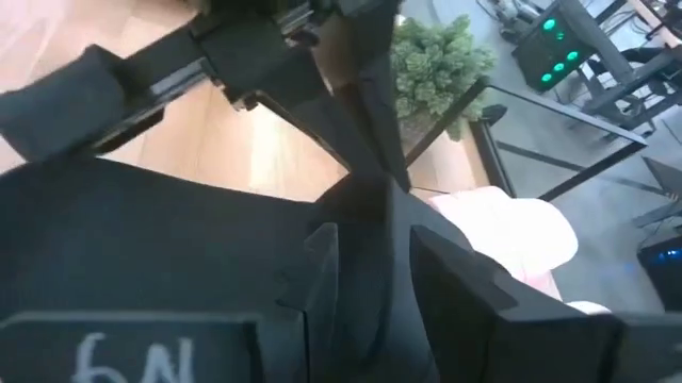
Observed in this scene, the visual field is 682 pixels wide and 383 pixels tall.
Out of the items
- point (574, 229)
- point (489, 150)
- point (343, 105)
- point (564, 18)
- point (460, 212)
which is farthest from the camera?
point (564, 18)

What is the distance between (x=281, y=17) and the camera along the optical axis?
119 mm

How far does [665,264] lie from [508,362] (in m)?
3.044

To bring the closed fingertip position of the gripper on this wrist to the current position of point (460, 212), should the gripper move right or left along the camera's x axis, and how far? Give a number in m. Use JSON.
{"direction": "right", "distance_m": 0.084}

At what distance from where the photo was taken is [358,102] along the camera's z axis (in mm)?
135

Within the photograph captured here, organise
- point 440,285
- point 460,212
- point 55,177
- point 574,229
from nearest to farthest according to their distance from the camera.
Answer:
1. point 440,285
2. point 55,177
3. point 460,212
4. point 574,229

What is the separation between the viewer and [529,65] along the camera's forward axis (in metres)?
2.947

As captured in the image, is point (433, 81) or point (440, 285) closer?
point (440, 285)

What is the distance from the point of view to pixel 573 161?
2.629 m

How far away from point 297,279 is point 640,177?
12.914ft

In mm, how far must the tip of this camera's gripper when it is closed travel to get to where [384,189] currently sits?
41

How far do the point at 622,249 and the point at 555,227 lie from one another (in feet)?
8.400

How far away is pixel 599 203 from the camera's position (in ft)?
8.076

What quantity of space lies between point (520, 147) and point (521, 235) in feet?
7.884

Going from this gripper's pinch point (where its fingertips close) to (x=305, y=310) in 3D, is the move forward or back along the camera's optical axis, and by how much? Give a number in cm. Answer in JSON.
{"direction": "back", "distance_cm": 4.7}

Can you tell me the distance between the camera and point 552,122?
281.6 cm

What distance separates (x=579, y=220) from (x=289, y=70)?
2.661 metres

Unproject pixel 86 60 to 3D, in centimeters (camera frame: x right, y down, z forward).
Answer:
(-7.0, -3.6, 9.5)

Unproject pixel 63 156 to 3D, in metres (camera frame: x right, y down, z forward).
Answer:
(-0.080, -0.010, 0.099)

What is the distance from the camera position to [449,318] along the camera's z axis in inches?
3.07

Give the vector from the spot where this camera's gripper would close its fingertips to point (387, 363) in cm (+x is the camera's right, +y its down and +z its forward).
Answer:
(0.5, 3.8, 0.5)

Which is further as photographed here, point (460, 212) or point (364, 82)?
point (460, 212)

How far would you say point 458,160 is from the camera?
48.4 cm

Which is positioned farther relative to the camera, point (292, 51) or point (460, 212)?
point (460, 212)

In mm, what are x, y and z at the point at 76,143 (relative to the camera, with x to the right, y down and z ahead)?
(-76, -14, 99)

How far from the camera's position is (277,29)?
4.50 inches

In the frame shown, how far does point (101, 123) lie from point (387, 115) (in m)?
0.096
